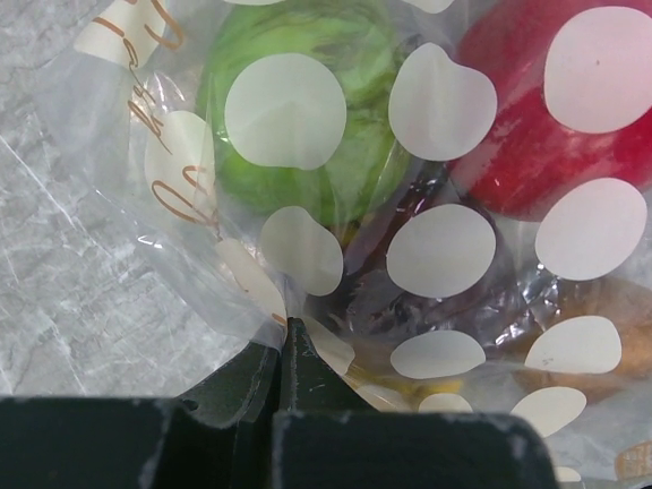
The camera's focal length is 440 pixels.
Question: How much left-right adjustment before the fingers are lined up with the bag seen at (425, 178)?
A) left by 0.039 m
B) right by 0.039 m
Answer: B

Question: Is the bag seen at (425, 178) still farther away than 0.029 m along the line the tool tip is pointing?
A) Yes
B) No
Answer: B

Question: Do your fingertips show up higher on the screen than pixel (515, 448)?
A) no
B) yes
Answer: B

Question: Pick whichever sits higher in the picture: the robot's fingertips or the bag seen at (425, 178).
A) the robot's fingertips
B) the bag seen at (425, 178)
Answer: B

